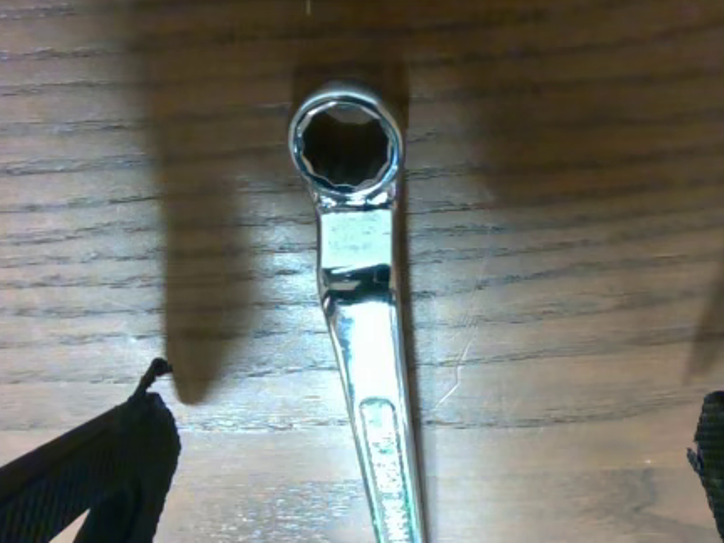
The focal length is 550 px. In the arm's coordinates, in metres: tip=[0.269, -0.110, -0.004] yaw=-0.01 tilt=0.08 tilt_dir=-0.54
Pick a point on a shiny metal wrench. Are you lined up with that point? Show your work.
Shiny metal wrench: at (344, 139)
Where the gripper would land: (426, 396)
Offset right in the image ≈ -0.012 m
Offset up in the image ≈ 0.053 m
Image right, in the arm's axes = (cos(yaw), sin(yaw)) = (cos(-0.01), sin(-0.01)) = (1.000, -0.010)
Image up, in the arm's axes = (-sin(yaw), cos(yaw)) = (0.010, 1.000)
Move = offset right · image right + offset up · image up = -0.012 · (1.000, -0.010) + 0.053 · (0.010, 1.000) = (-0.011, 0.053) m
Goal = tip + move = (0.269, -0.110) + (-0.011, 0.053) = (0.258, -0.057) m
Length of the move = √((-0.011)² + 0.053²) = 0.054 m
Lined up (within 0.02 m)? 0.054 ≥ 0.02, so no
